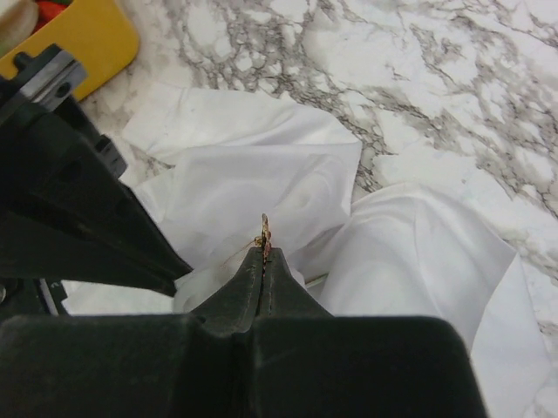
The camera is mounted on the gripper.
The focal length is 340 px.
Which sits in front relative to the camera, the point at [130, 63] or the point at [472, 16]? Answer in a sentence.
Of the point at [472, 16] and the point at [130, 63], the one nearer the lens is the point at [472, 16].
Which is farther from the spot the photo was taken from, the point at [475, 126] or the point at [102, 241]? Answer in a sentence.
From the camera's viewpoint, the farther of the point at [475, 126] and the point at [102, 241] is the point at [475, 126].
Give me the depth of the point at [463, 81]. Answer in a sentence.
The estimated depth of the point at [463, 81] from the camera is 14.6 inches.
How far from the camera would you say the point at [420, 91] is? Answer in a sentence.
From the viewpoint of this photo, the point at [420, 91] is 14.9 inches away.
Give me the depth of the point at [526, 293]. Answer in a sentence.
The distance between the lens and the point at [526, 293] is 10.5 inches.
